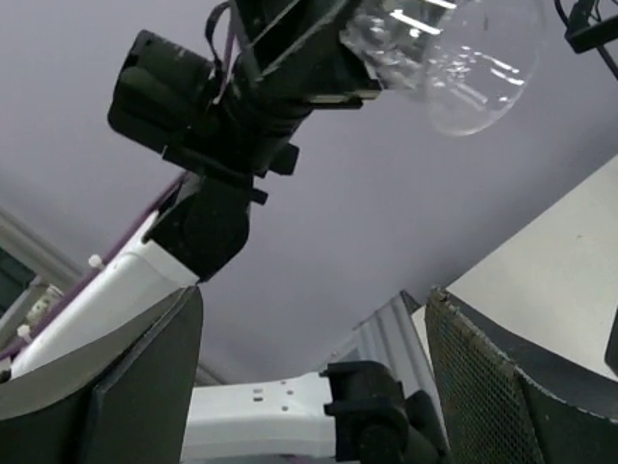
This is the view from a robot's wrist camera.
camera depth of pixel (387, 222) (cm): 75
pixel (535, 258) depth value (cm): 66
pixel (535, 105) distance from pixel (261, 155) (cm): 45
